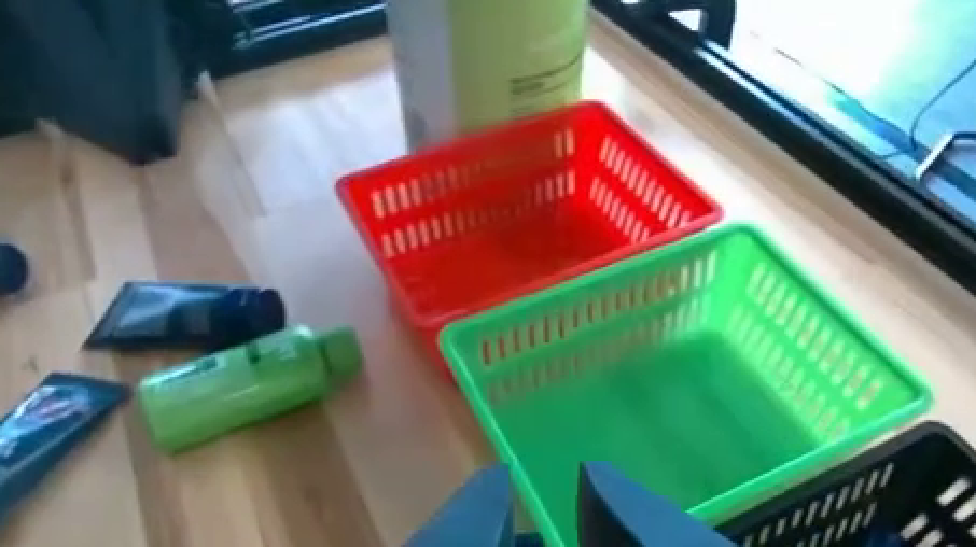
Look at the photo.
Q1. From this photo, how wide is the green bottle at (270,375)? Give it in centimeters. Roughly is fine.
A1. 3 cm

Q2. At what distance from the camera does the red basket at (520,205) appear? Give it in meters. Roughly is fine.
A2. 0.39 m

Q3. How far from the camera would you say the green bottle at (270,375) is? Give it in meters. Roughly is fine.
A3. 0.31 m

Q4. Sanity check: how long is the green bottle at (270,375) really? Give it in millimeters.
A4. 93 mm

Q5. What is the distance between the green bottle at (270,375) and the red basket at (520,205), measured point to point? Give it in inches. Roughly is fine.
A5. 7 in

